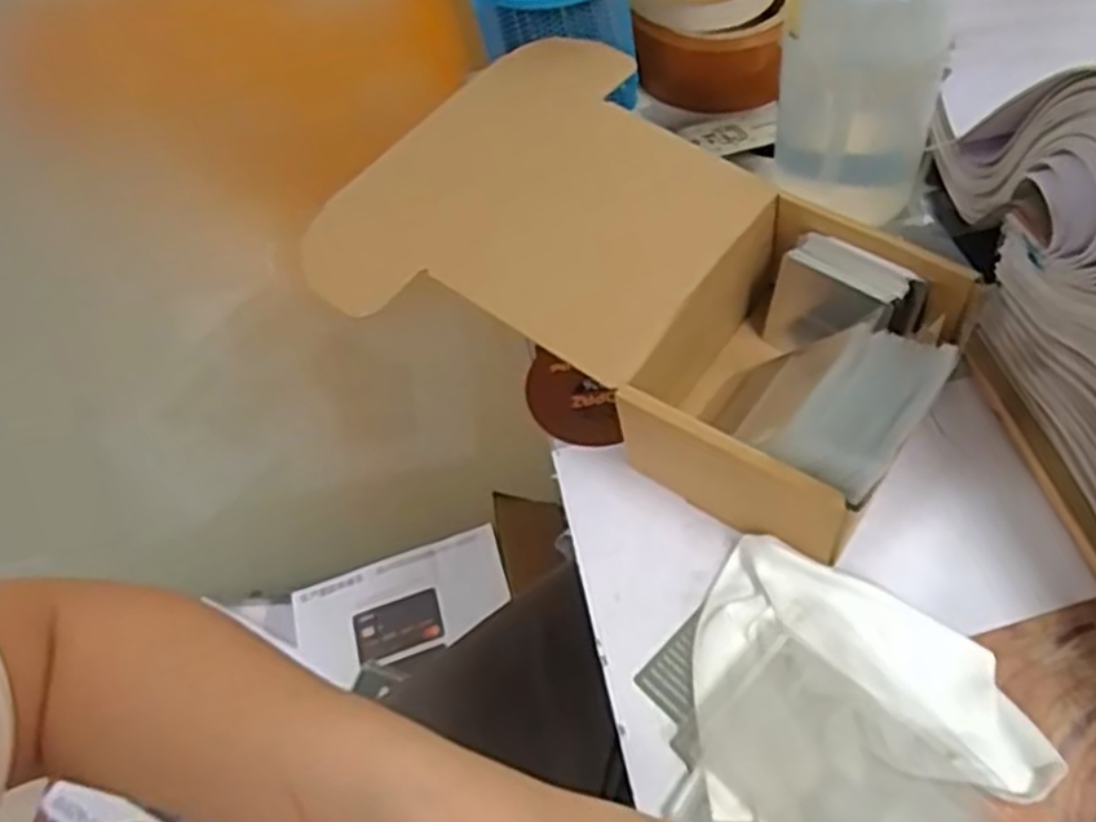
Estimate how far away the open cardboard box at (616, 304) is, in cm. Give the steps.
Edge pixels: (316, 218), (856, 518)
Real size ≈ 27.1 cm
Apparent size = √((856 - 316)² + (518 - 218)²) = 618 px
Focal length ≈ 880 px
Distance from the camera = focal length × real size / apparent size = 880 × 27.1 / 618 = 38.6 cm
